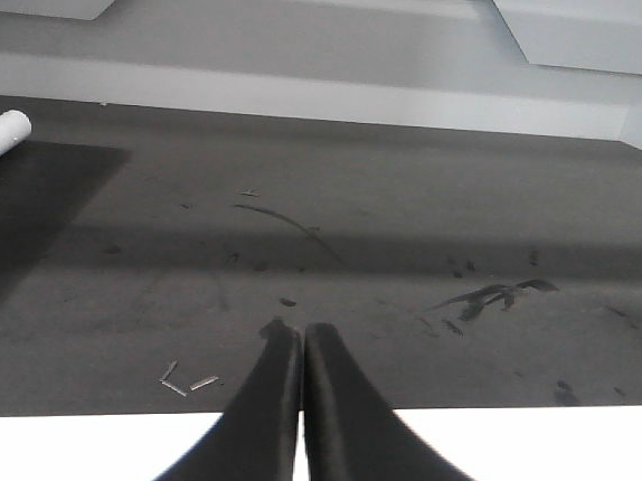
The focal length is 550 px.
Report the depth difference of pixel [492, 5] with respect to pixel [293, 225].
Roughly 370 millimetres.
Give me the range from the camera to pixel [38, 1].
805 millimetres, roughly.
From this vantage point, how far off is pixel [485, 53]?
Depth: 971 millimetres.
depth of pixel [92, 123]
That's 794 millimetres.
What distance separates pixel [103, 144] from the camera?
It's 716 millimetres away.
